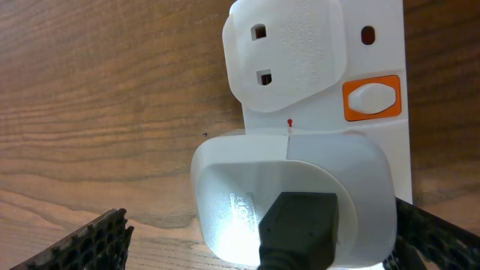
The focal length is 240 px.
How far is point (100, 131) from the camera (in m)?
0.18
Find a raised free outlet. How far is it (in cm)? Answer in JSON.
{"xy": [289, 52], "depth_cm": 9.4}
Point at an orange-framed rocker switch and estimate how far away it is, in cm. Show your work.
Pixel: (372, 97)
Edge pixels: (343, 101), (399, 95)
Apparent span = √((399 - 343)² + (101 - 95)²) = 56 px
Real span ≈ 2.1 cm
Distance from the camera = focal length × real span / apparent span = 240 × 2.1 / 56 = 9.0 cm
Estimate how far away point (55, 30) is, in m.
0.18
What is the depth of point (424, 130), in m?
0.11
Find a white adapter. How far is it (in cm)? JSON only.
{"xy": [301, 180], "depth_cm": 7.1}
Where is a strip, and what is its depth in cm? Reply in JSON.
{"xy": [382, 61], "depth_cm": 8.9}
